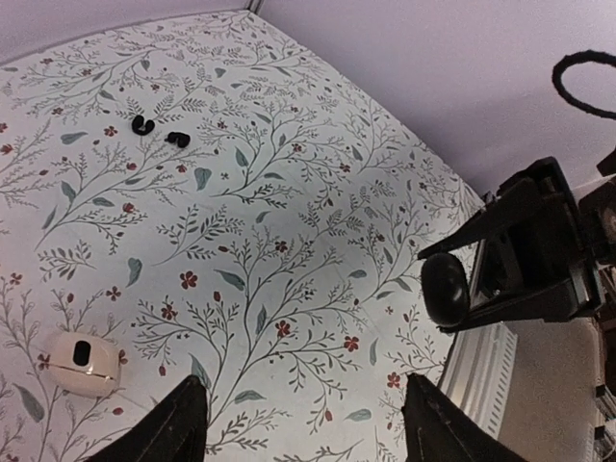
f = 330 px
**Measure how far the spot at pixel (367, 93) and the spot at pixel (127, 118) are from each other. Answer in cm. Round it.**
53 cm

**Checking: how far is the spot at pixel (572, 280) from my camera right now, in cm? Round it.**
14 cm

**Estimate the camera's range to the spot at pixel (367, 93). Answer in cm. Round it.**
70 cm

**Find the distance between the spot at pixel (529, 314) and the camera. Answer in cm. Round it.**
15 cm

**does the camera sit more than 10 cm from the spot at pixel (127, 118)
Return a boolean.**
True

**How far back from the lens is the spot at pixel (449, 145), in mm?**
659 mm

